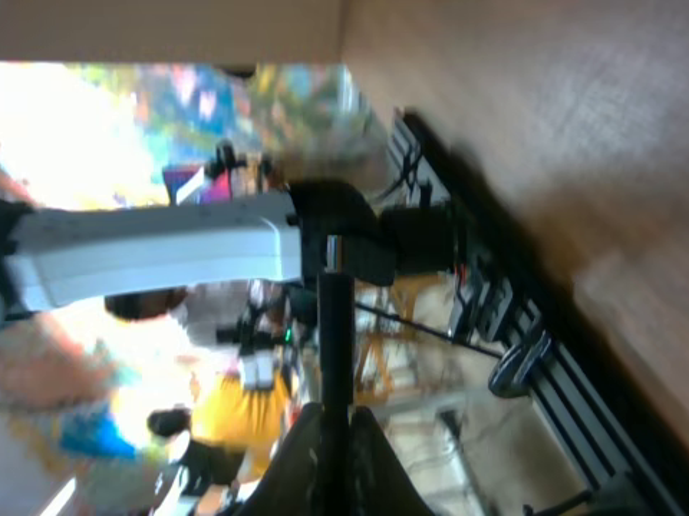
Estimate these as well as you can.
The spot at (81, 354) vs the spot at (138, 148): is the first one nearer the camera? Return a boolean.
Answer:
False
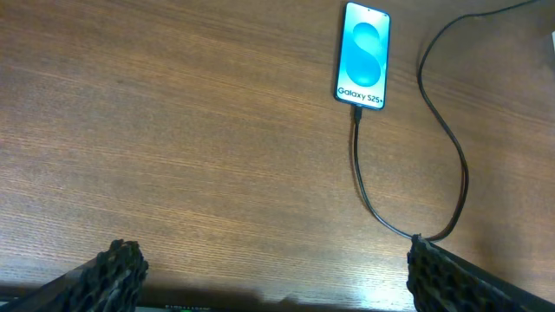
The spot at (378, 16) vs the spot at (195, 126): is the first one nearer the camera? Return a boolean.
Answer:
False
